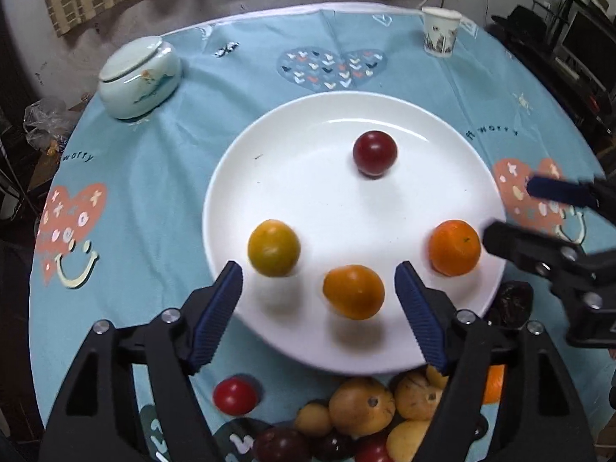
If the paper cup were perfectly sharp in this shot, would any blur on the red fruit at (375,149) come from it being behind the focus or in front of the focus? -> in front of the focus
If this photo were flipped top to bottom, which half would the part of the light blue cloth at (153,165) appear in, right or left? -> left
